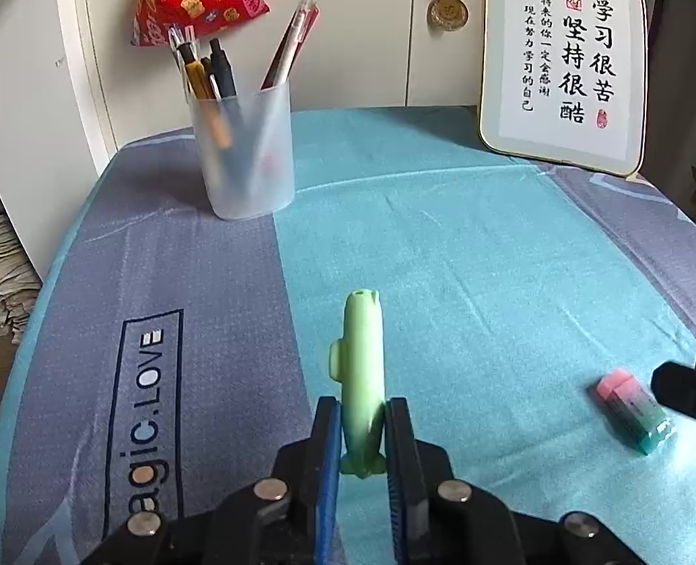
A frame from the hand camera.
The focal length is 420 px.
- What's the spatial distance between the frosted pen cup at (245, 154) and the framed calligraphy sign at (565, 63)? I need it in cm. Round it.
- 33 cm.
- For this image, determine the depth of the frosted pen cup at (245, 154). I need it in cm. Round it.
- 26 cm.
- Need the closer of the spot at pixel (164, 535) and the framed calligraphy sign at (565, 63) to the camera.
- The spot at pixel (164, 535).
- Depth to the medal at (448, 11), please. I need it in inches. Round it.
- 22 in.
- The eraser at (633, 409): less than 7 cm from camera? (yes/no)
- No.
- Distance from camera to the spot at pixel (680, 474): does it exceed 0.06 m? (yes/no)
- Yes.
